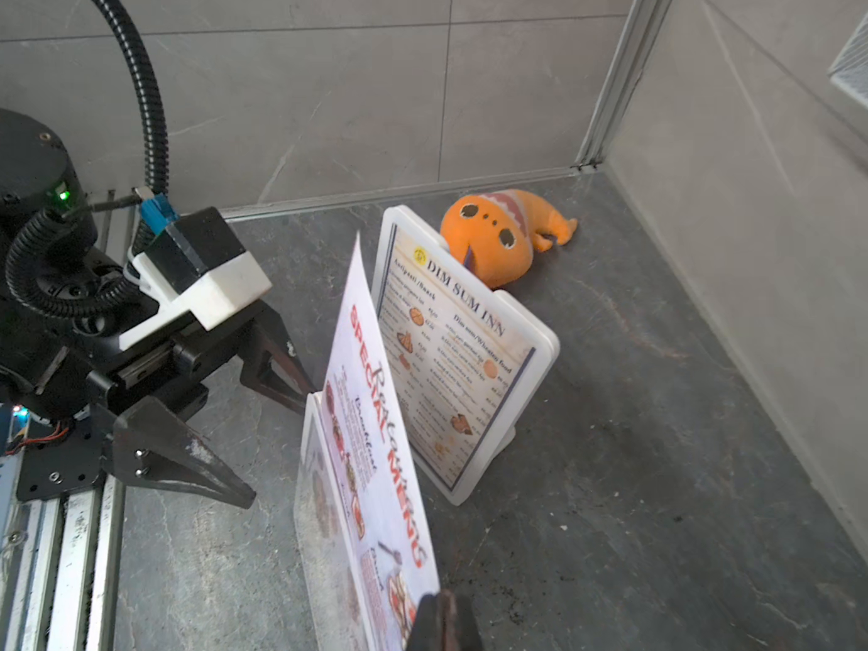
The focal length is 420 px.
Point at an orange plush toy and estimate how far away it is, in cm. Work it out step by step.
Location: (495, 226)
Edge pixels: (483, 194), (532, 261)
Size in the image = sqrt((532 - 483)^2 + (261 - 194)^2) = 83 px
True size: about 9.6 cm
Distance from the camera = focal length * true size / size in the image = 420 * 9.6 / 83 = 48.6 cm
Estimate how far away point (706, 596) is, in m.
0.402
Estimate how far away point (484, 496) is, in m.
0.431
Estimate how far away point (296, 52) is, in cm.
53.5
